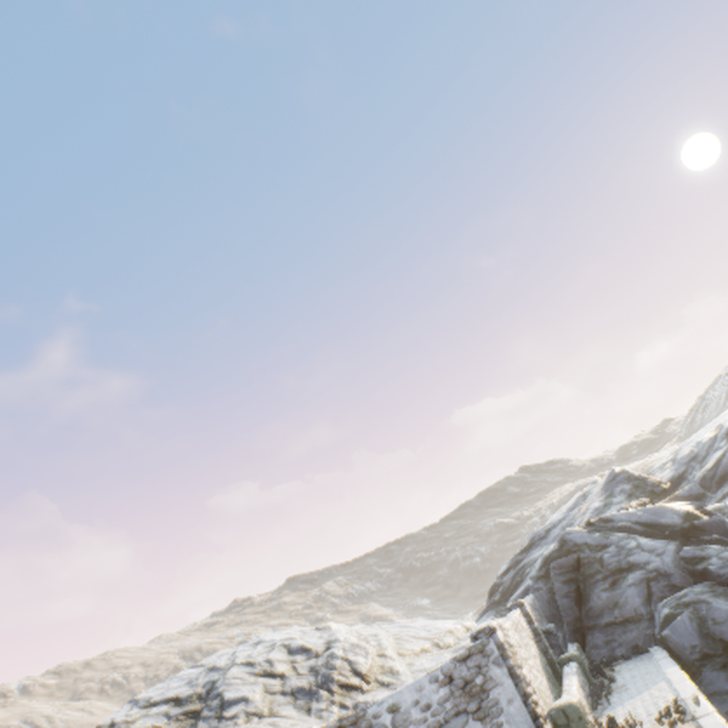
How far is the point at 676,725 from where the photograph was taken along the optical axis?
10.3 metres

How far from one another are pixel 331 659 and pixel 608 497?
1590 cm

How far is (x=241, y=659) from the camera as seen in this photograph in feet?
70.8

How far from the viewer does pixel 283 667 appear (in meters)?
19.5

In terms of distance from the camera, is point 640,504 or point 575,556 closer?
point 575,556

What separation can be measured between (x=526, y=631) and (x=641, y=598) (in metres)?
4.61

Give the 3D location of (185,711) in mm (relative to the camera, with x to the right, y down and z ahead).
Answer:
(-5930, 11722, 18095)

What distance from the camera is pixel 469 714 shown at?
1130cm

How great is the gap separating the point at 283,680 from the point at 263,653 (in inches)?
119

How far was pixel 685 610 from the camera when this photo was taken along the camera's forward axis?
16.5 metres

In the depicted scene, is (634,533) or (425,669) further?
(634,533)

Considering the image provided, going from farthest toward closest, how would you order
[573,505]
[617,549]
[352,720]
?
[573,505] > [617,549] > [352,720]

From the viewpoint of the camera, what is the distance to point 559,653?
60.8 feet

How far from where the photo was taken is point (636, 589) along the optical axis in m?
18.1

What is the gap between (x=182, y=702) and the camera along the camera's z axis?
18.9m

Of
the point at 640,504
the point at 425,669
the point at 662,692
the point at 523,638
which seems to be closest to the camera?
the point at 662,692

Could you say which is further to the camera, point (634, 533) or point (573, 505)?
point (573, 505)

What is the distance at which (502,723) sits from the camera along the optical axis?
11316 millimetres

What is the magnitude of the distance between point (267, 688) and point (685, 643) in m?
13.4

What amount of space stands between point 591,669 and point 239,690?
1197cm

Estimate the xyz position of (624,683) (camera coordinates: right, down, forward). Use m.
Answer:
(7.58, 9.35, 15.12)

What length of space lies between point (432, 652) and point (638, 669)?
8.93 meters

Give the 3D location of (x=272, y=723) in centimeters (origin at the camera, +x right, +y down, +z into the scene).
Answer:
(-256, 1024, 1513)
